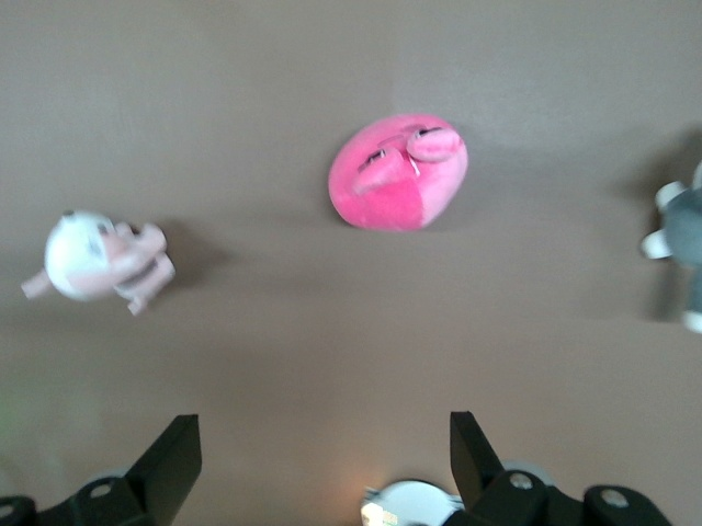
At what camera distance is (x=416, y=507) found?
729mm

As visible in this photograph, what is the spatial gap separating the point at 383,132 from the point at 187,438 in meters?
0.460

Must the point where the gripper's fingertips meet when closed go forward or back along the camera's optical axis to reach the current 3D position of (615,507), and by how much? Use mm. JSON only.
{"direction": "back", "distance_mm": 72}

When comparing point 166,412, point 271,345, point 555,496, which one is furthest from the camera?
point 166,412

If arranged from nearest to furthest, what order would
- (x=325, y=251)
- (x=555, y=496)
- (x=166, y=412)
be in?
1. (x=555, y=496)
2. (x=325, y=251)
3. (x=166, y=412)

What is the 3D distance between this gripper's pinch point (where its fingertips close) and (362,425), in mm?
644

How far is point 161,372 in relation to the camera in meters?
0.775

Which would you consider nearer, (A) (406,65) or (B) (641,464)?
(A) (406,65)

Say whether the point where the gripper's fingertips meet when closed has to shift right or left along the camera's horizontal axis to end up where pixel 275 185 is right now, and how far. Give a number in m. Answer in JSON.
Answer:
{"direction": "left", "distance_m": 0.112}

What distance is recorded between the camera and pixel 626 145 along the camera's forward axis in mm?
609

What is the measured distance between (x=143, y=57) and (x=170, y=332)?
1.479ft

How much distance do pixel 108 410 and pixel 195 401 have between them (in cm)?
18.1

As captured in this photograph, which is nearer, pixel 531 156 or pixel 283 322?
pixel 531 156

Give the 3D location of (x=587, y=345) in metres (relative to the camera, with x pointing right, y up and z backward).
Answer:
(0.383, -0.133, -0.690)

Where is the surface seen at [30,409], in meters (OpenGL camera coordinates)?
(-0.632, -0.283, -0.821)

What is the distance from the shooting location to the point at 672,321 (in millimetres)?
666

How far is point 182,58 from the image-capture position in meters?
0.634

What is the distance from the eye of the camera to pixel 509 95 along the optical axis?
23.93 inches

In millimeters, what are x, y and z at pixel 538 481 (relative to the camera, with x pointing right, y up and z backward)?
(45, -53, -104)

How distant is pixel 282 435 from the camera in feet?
2.576

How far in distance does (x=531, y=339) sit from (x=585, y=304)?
10.0 centimetres

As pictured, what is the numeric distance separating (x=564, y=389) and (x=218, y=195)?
2.160 feet

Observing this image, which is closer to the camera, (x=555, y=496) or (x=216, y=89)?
(x=555, y=496)

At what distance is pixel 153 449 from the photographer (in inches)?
4.87

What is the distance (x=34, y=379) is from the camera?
803 millimetres

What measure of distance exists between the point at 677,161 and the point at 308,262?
1.864 feet

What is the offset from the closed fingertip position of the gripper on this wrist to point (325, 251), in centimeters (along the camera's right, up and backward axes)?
(-3.5, 8.1, -52.6)
